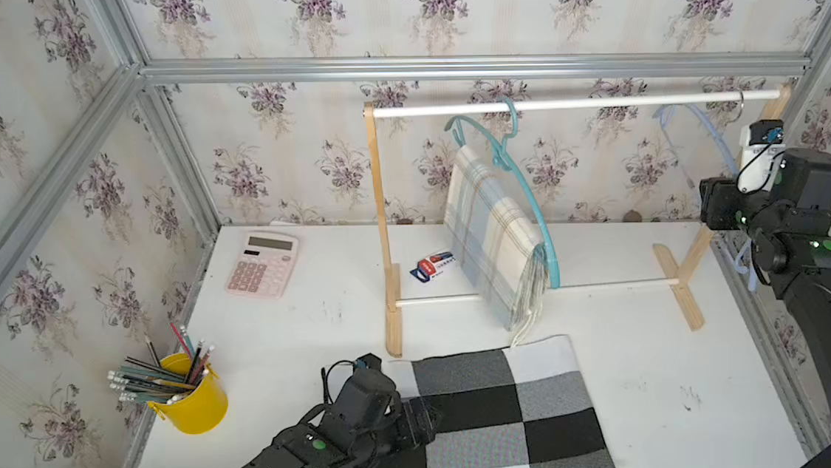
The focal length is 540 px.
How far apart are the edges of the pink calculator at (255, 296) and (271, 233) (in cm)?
14.0
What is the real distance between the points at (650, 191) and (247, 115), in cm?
87.4
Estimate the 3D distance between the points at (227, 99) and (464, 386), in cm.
70.8
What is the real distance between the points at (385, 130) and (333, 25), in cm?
22.7
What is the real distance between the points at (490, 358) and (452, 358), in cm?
7.0
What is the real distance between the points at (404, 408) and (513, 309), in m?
0.28
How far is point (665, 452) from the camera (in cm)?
91.5
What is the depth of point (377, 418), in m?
0.69
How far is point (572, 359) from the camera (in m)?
1.00
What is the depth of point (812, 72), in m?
0.96
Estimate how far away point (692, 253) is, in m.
1.05
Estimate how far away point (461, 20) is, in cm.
93.8
